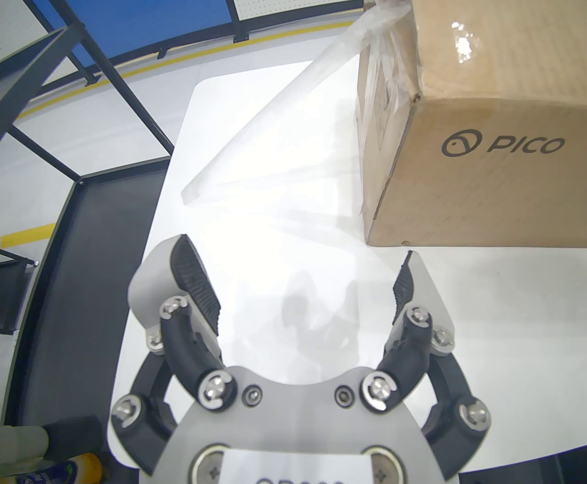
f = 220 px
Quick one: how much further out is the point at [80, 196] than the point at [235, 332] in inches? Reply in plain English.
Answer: From the viewpoint, the point at [80, 196] is farther than the point at [235, 332] by approximately 17 in.
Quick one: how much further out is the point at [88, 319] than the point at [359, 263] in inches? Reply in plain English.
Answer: From the viewpoint, the point at [88, 319] is farther than the point at [359, 263] by approximately 10 in.
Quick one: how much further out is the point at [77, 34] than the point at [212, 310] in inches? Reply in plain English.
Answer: From the viewpoint, the point at [77, 34] is farther than the point at [212, 310] by approximately 9 in.
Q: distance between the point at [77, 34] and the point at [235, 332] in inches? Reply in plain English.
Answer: The distance from the point at [77, 34] to the point at [235, 332] is 24 in.
